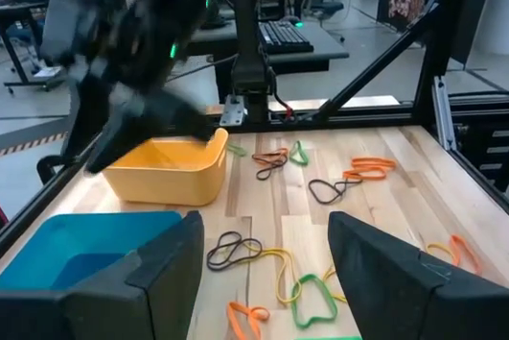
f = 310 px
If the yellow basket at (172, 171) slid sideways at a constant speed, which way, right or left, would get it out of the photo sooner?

left

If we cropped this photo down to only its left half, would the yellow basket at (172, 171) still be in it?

yes

